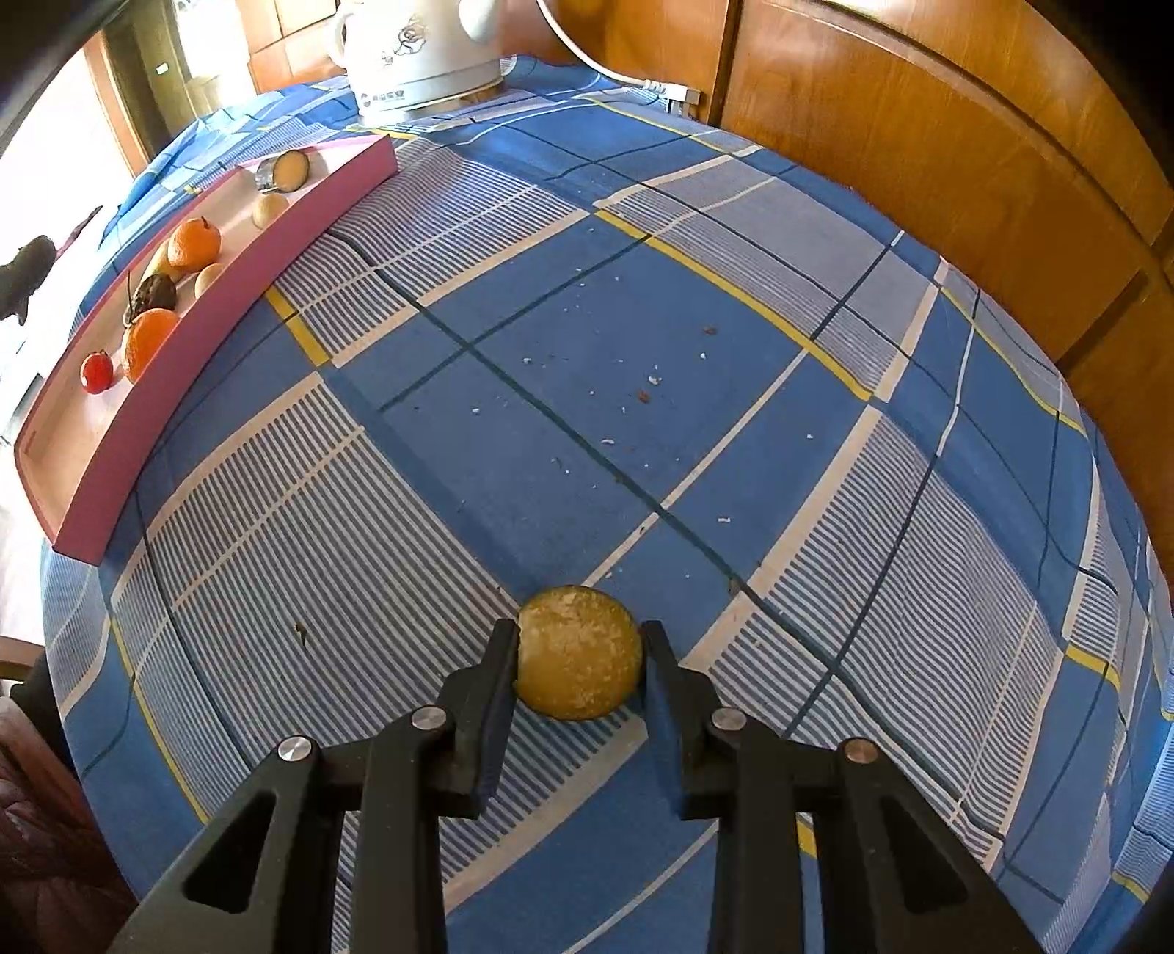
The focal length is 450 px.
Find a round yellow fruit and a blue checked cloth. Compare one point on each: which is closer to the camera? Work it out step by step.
Round yellow fruit: at (580, 654), depth ≈ 9.9 cm
Blue checked cloth: at (609, 346), depth ≈ 16.6 cm
Compare the depths: 9.9 < 16.6
Answer: round yellow fruit
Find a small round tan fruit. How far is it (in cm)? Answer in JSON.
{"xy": [266, 207], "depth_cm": 18.1}
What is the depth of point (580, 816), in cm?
10.5
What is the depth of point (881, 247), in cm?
21.0
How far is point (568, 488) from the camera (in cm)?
14.3
